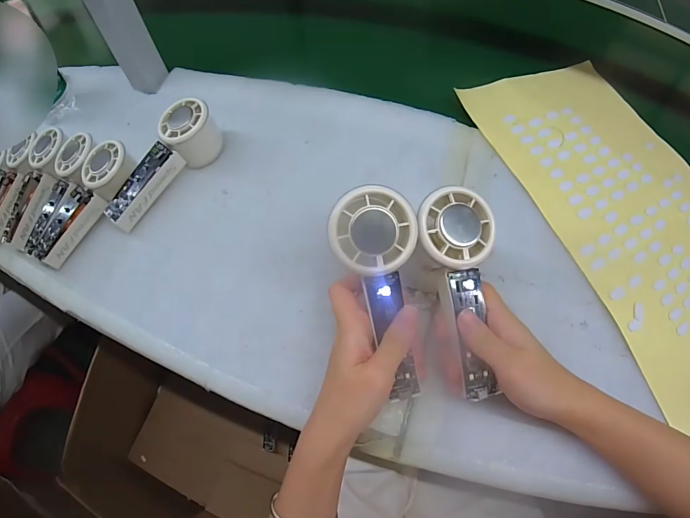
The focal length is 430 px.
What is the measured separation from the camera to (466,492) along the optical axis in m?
0.469

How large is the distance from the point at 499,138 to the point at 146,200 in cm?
36.8

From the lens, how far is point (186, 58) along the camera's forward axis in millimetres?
1041

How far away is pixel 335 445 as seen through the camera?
27.8cm

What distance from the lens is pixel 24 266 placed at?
413 mm

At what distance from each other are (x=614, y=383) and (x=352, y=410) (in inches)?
9.06

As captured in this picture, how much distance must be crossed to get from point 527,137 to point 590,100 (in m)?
0.128

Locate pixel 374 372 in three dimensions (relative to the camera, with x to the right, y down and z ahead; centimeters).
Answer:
(1.8, 7.2, 26.6)

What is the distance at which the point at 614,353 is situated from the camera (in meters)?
0.315

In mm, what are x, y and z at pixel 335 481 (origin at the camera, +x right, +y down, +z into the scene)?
(-10, 164, 288)

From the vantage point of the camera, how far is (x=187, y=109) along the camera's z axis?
39.8 cm

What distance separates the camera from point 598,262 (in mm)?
347

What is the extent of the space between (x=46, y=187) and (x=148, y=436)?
2.390 feet

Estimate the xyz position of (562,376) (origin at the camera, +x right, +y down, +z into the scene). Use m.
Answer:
(0.146, 0.080, 0.257)

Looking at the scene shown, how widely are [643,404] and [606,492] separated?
0.086 meters

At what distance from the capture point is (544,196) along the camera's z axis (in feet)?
1.257

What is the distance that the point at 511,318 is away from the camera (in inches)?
11.21
